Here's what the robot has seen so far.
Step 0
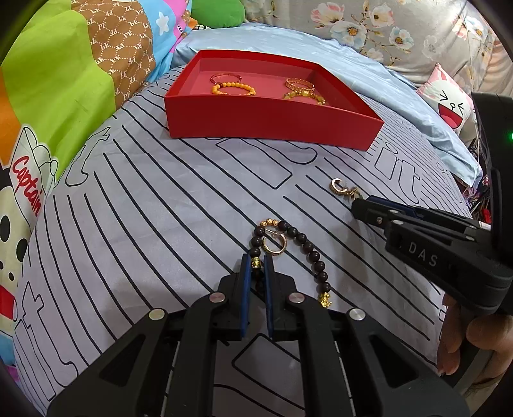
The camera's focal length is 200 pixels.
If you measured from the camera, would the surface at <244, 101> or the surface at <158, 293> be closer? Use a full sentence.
The nearer to the camera, of the surface at <244, 101> and the surface at <158, 293>, is the surface at <158, 293>.
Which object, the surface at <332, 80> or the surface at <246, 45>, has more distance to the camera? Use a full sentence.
Of the surface at <332, 80> and the surface at <246, 45>, the more distant from the viewpoint is the surface at <246, 45>.
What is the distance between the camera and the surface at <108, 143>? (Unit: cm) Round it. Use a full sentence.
Relative to the camera, the surface at <108, 143> sits at a depth of 17 centimeters.
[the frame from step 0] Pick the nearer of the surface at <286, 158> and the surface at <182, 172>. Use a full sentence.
Looking at the surface at <286, 158> and the surface at <182, 172>, the camera sits closer to the surface at <182, 172>.
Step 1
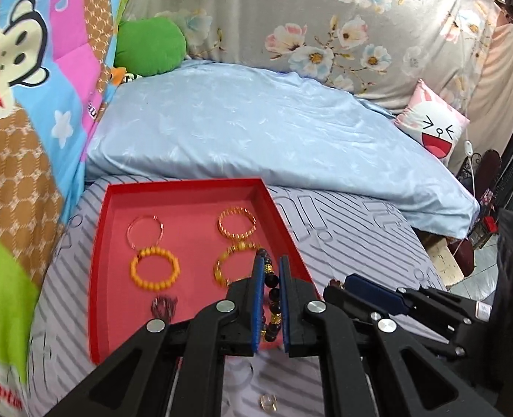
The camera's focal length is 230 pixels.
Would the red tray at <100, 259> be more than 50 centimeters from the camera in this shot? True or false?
false
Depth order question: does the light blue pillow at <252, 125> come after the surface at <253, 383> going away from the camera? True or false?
true
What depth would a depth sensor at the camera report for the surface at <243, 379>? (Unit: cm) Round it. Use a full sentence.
The estimated depth of the surface at <243, 379> from the camera is 19 centimeters.
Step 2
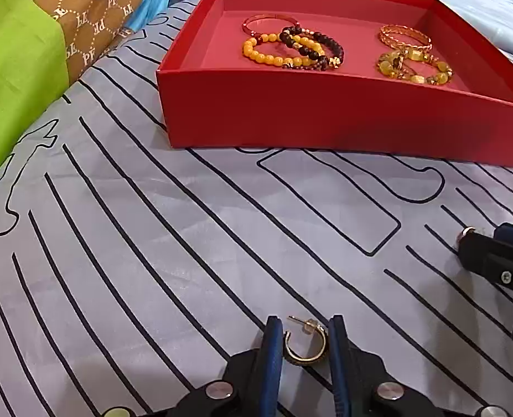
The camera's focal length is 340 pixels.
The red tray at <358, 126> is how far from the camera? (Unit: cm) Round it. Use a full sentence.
The red tray at <358, 126> has a depth from the camera of 17 centimeters.
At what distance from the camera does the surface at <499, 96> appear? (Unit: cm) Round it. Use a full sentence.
From the lens, the surface at <499, 96> is about 21 centimeters away.
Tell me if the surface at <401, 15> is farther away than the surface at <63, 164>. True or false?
true
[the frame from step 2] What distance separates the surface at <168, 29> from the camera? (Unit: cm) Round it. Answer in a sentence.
The distance between the camera and the surface at <168, 29> comes out to 30 centimeters.
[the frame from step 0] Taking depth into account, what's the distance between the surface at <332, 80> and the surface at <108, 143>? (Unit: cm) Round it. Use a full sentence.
From the surface at <332, 80> to the surface at <108, 143> it is 36 centimeters.
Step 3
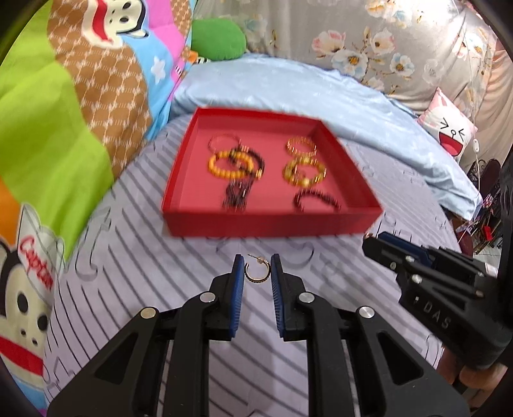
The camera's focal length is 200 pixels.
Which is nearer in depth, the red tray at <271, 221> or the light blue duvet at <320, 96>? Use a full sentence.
Of the red tray at <271, 221> and the light blue duvet at <320, 96>, the shallower in depth is the red tray.
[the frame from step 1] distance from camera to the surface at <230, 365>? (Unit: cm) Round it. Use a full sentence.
The distance from the camera to the surface at <230, 365> is 20 centimeters.
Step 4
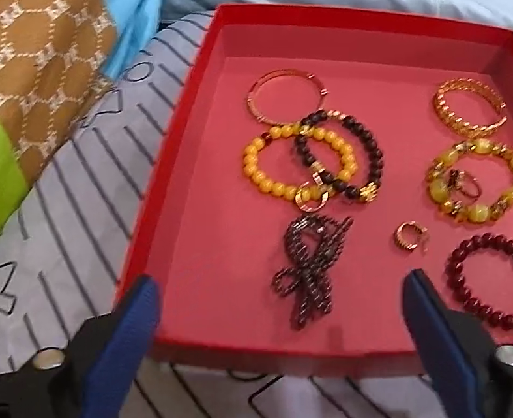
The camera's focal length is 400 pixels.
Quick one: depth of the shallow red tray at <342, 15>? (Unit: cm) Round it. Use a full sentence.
Looking through the camera, the shallow red tray at <342, 15> is about 27 centimeters away.
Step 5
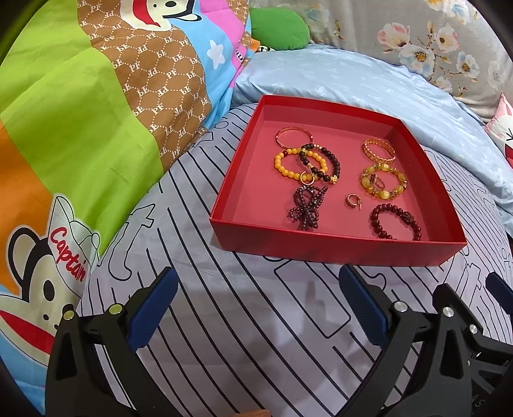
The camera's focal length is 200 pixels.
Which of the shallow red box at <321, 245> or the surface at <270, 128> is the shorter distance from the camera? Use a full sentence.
Measured from the camera, the closer of the shallow red box at <321, 245> and the surface at <270, 128> is the shallow red box at <321, 245>.
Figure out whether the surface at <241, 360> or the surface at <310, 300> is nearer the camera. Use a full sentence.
Looking at the surface at <310, 300> and the surface at <241, 360>, the camera sits closer to the surface at <241, 360>.
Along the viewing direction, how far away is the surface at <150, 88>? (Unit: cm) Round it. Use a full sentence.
The surface at <150, 88> has a depth from the camera of 21 centimeters.
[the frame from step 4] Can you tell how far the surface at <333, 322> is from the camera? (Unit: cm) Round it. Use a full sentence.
The distance between the lens and the surface at <333, 322> is 18 centimeters.
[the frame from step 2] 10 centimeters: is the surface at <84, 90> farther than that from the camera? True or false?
true
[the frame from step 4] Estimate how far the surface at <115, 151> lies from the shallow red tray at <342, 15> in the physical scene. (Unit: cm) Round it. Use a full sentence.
From the shallow red tray at <342, 15> to the surface at <115, 151> it is 19 centimeters.
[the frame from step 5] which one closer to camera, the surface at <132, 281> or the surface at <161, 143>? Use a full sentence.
Of the surface at <132, 281> and the surface at <161, 143>, the one in front from the camera's view is the surface at <132, 281>.
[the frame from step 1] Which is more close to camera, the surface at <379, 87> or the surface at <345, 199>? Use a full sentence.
Weighing the surface at <379, 87> against the surface at <345, 199> for camera distance, the nearer is the surface at <345, 199>.
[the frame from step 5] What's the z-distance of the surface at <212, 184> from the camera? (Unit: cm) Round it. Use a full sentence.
From where the picture was taken, the surface at <212, 184> is about 22 centimeters away.
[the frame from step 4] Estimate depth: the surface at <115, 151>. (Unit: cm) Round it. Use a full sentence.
Measured from the camera, the surface at <115, 151> is 25 centimeters away.
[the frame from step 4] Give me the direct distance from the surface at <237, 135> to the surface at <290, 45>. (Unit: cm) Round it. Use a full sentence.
distance from the surface at <237, 135> to the surface at <290, 45> is roughly 9 centimeters
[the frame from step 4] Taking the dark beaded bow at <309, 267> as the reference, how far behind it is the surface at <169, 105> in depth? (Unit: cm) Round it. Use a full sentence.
Subtracting the depth of the dark beaded bow at <309, 267> from that of the surface at <169, 105> gives 9 centimeters.
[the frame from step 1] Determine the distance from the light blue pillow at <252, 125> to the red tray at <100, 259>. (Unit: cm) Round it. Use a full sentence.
The distance of the light blue pillow at <252, 125> from the red tray at <100, 259> is about 44 centimeters.
